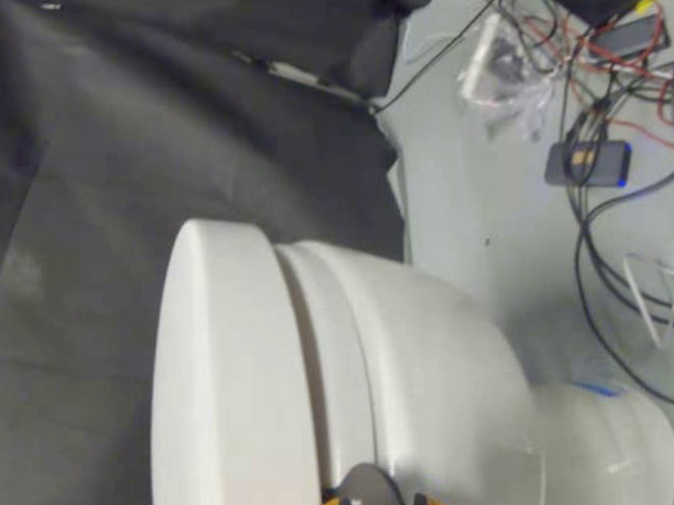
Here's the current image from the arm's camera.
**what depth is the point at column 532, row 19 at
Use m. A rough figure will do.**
0.69 m.

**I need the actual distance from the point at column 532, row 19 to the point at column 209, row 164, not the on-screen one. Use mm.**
604 mm.

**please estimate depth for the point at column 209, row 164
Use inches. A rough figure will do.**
33 in.

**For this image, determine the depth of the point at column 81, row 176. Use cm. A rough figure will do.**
74 cm.

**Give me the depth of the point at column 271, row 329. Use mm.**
170 mm.

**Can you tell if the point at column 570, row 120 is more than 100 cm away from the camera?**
No.

